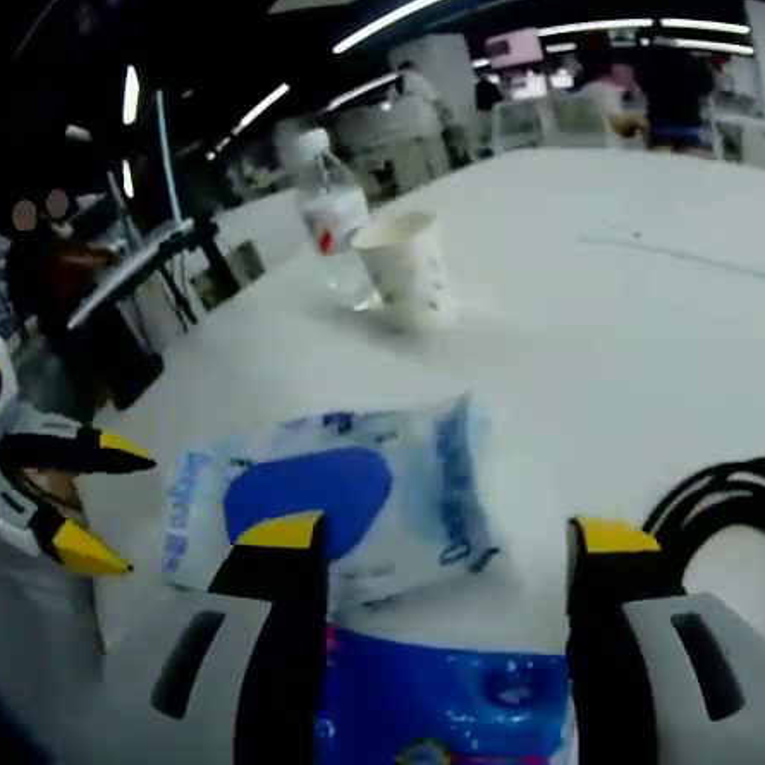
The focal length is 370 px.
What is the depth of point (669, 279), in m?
0.262
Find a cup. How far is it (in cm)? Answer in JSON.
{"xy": [397, 248], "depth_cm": 23.8}
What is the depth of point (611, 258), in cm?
30.9
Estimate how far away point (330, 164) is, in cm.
27.5
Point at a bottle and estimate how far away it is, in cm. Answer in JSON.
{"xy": [332, 201], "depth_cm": 27.8}
